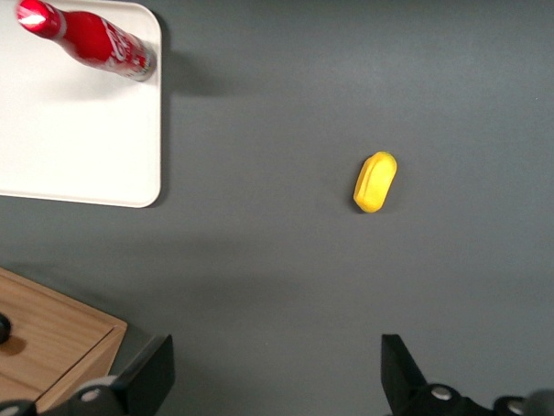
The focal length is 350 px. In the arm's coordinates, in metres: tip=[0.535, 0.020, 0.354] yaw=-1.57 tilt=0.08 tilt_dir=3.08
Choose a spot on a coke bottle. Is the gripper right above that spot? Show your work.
Coke bottle: at (91, 38)
Where the gripper would land: (290, 204)
Gap right in the picture: about -0.188 m
Gap up in the picture: about 0.191 m
Picture right, in the arm's axes = (cos(yaw), sin(yaw)) = (cos(-1.57), sin(-1.57)) = (0.001, -1.000)
Picture up, in the arm's axes = (-sin(yaw), cos(yaw)) = (1.000, 0.001)
Move = gap right * picture right + gap up * picture up = -0.188 * (0.001, -1.000) + 0.191 * (1.000, 0.001) = (0.191, 0.188) m
Target = tip + move = (0.535, 0.020) + (0.191, 0.188) = (0.726, 0.208) m
Distance to move = sqrt(0.191^2 + 0.188^2) = 0.268 m
Lined up (within 0.02 m)? 0.268 >= 0.02, so no
